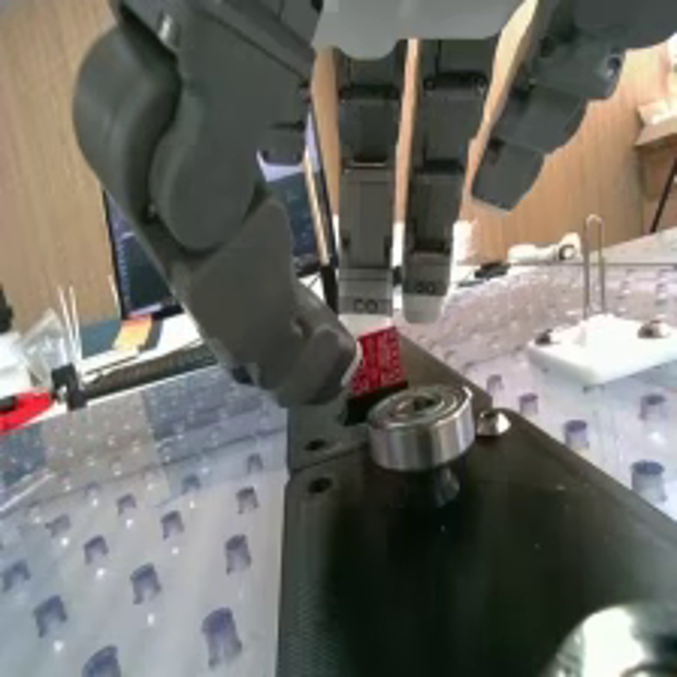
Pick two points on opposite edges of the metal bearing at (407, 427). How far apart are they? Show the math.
True span ≈ 2.2 cm
Opposite edges: (370, 427), (472, 427)
Apparent span = 472 - 370 = 102 px
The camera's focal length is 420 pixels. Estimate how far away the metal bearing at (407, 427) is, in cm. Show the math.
Depth = focal length × true span / apparent span = 420 × 2.2 / 102 = 9.1 cm
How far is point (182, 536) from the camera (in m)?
0.125
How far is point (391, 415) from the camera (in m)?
0.094
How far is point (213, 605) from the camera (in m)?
0.094
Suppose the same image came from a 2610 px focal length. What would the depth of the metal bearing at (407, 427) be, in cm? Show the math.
Depth = focal length × true span / apparent span = 2610 × 2.2 / 102 = 56.3 cm
